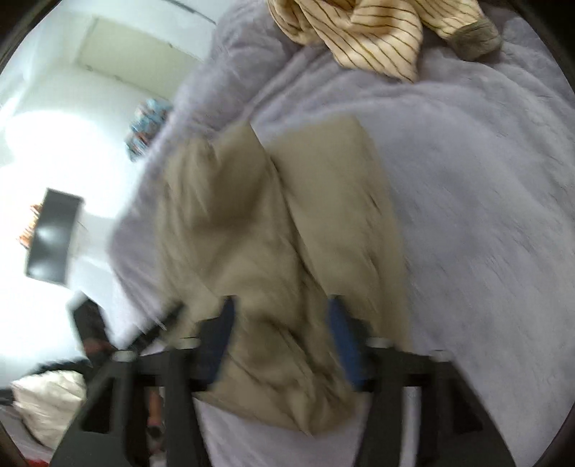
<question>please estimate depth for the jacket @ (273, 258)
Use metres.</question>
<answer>It's 0.149 metres away.</answer>
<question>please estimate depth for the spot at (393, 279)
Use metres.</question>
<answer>It's 0.119 metres away.</answer>
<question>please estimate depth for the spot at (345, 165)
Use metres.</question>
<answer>It's 0.126 metres away.</answer>
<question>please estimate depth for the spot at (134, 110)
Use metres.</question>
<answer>It's 1.701 metres away.</answer>
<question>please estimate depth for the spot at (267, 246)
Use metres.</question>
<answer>It's 0.153 metres away.</answer>
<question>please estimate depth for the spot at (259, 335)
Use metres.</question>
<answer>It's 0.133 metres away.</answer>
